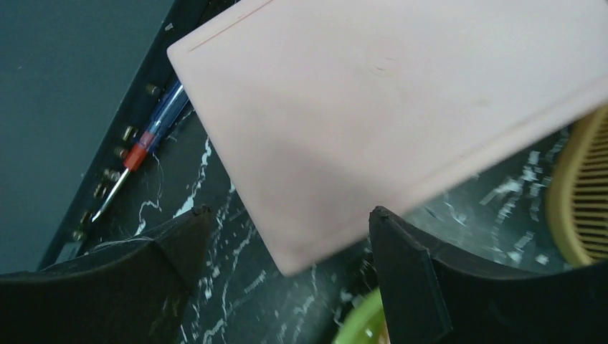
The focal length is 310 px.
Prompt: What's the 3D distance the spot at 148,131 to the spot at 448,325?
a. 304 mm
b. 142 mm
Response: a.

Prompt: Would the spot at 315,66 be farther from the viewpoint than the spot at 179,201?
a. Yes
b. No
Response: b.

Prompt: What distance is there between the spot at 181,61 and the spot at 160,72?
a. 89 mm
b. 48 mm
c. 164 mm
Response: a.

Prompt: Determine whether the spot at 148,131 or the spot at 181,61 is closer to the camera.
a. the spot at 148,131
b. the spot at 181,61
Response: b.

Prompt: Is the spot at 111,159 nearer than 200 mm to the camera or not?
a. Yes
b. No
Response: b.

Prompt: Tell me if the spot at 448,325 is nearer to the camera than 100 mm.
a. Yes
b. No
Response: a.

